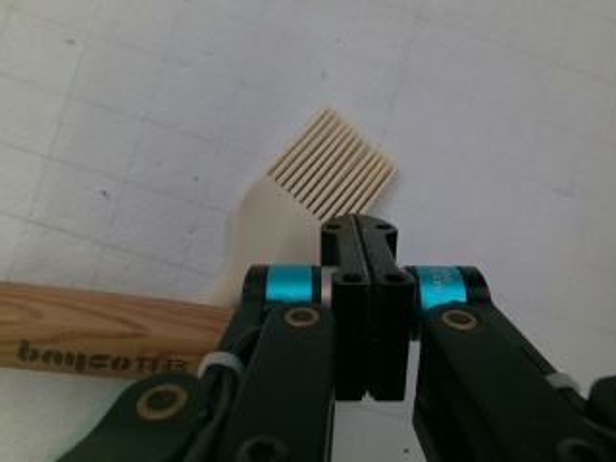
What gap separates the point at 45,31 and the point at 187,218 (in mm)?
71

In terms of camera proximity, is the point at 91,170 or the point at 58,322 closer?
the point at 58,322

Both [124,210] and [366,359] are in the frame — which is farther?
[124,210]

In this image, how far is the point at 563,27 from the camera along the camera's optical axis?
0.443 ft

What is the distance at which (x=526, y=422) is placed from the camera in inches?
1.94

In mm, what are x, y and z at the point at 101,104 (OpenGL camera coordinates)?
(-63, 38, -127)

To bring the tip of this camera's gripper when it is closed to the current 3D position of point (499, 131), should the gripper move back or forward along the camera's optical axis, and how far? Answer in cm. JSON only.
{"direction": "forward", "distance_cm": 2.0}

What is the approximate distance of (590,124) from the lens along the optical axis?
13.5 centimetres

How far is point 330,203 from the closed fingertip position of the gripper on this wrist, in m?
0.019

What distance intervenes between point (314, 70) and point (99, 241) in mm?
84

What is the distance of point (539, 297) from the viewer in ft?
0.435

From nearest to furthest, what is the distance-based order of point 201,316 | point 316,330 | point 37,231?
1. point 316,330
2. point 201,316
3. point 37,231

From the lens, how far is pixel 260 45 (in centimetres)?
13.0

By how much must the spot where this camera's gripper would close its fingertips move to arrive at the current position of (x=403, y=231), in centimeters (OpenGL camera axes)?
(1.9, 0.7, -1.7)

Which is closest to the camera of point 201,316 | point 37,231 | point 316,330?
point 316,330

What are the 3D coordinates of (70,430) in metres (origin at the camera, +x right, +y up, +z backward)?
(-0.071, -0.059, -0.125)

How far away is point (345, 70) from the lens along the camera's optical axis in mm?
131

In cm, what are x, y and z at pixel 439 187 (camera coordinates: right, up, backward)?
(4.2, 1.4, -13.2)

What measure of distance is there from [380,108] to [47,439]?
0.142m

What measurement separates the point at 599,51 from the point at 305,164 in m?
0.106

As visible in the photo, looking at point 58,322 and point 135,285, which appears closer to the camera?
point 58,322

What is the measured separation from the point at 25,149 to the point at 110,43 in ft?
0.134

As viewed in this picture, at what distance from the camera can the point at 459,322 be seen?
2.71 inches

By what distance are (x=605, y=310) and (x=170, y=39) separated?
163mm

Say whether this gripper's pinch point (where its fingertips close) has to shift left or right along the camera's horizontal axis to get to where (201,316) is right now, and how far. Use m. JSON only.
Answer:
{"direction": "left", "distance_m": 0.037}

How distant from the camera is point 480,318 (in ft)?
0.225

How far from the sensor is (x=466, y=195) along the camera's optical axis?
0.433 feet
